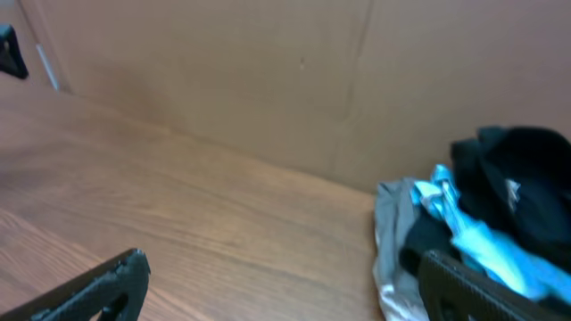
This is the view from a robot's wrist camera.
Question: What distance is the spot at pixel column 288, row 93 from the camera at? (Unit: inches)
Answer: Approximately 23.5 in.

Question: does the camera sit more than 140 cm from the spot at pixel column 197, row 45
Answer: Nope.

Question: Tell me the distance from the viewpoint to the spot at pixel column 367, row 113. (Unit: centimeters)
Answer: It's about 56.0 cm away.

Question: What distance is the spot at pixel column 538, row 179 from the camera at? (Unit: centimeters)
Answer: 33.4 cm.

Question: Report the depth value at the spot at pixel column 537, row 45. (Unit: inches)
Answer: Somewhere near 16.3 in.

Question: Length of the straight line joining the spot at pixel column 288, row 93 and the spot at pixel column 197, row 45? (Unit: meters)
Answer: Around 0.222 m, point to point.

